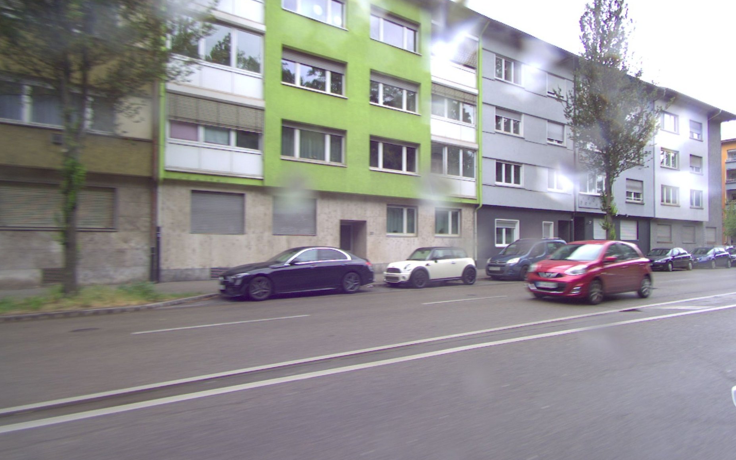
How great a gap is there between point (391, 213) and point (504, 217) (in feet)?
25.7

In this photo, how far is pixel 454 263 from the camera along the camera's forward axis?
14585mm

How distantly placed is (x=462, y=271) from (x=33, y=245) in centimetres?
1391

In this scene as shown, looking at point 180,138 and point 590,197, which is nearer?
point 180,138

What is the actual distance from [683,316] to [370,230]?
12.2m

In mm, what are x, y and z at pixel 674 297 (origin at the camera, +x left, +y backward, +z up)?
(-8247, -10478, -1735)

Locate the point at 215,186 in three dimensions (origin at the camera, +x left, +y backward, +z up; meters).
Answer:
(5.61, -14.44, 1.55)

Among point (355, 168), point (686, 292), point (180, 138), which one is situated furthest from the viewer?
point (355, 168)

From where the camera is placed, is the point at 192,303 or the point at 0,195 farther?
the point at 0,195

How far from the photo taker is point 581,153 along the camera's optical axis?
26.4 meters

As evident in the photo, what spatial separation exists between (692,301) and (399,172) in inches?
472

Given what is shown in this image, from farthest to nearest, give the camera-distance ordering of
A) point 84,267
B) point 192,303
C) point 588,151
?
point 588,151
point 84,267
point 192,303

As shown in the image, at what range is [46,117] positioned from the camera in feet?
39.6

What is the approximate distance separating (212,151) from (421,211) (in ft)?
33.0

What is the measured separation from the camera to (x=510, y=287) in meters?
13.1

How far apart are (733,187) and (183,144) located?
232 feet

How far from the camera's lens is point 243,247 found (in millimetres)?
14956

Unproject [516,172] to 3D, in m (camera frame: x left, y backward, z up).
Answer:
(-9.00, -23.66, 3.36)

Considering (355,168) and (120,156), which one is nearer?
(120,156)

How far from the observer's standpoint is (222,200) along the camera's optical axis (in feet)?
48.2

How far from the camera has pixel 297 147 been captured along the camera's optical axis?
633 inches

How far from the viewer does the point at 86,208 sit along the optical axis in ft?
41.2

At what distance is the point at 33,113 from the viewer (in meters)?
12.0
